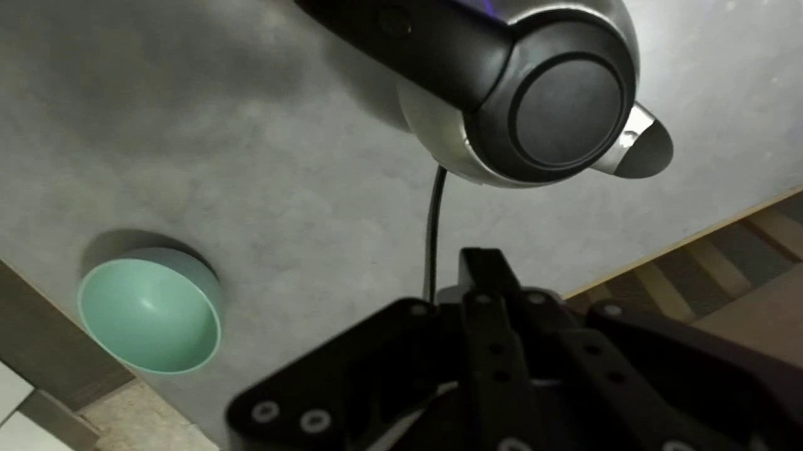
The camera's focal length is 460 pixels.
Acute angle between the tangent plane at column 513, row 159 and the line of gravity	67°
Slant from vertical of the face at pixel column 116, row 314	29°
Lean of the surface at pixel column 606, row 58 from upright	74°
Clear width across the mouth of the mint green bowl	5.4 inches
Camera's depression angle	64°
